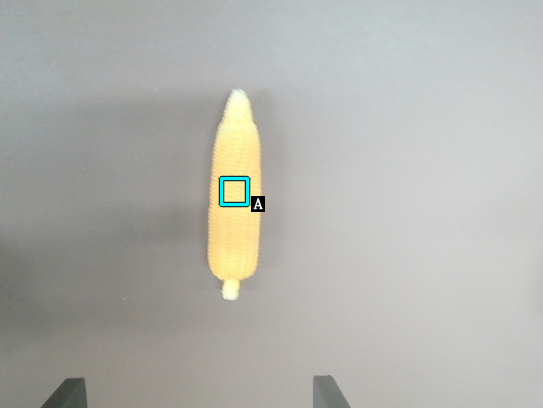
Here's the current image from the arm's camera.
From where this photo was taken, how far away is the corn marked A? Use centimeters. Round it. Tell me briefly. 35 cm.
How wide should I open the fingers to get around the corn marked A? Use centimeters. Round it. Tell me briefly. The corn marked A: about 5 cm.
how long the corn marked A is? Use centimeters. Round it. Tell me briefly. Best guess, 21 cm.
